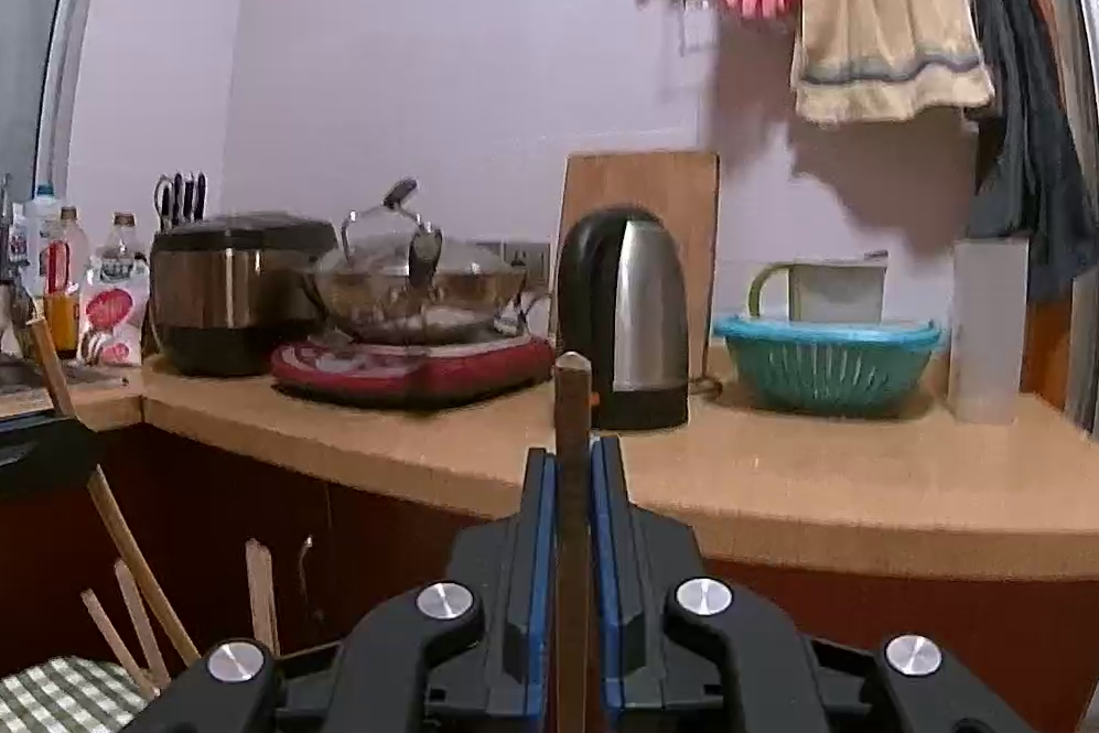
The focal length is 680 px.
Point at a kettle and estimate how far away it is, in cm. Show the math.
Position in the image: (622, 299)
Opposite edges: (558, 321), (684, 315)
Apparent span = sqrt((684 - 558)**2 + (321 - 315)**2) = 126 px
Actual span ~ 13.5 cm
Distance from the camera = focal length * actual span / apparent span = 680 * 13.5 / 126 = 72.9 cm
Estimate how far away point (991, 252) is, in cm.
67.0
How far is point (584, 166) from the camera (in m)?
1.096
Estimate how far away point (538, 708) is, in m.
0.066
